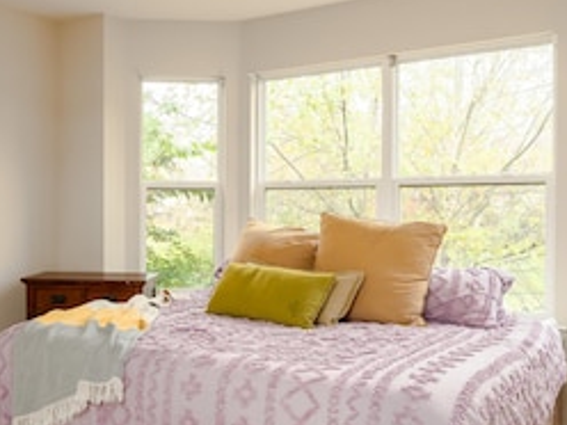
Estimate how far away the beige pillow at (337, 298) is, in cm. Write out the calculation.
Endpoints: (351, 271), (329, 325)
True span ≈ 25.7 cm
Span in the image = √((351 − 329)² + (325 − 271)²) = 58 px
Focal length ≈ 750 px
Distance from the camera = focal length × true span ÷ span in the image = 750 × 25.7 ÷ 58 = 332.3 cm
